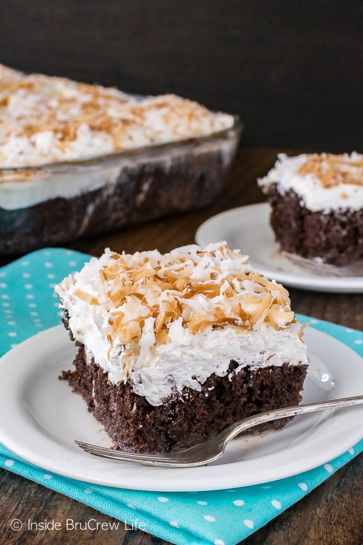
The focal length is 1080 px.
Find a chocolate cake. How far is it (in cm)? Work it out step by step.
Position in the image: (179, 344)
Edges: (70, 333), (306, 357)
Size in pixels = √((306 − 70)² + (357 − 333)²) = 237 px
Physical size ≈ 9.3 cm
Depth = focal length × physical size / size in pixels = 1080 × 9.3 / 237 = 42.4 cm
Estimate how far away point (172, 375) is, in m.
0.411
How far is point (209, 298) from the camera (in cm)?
42.4
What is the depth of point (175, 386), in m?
0.415
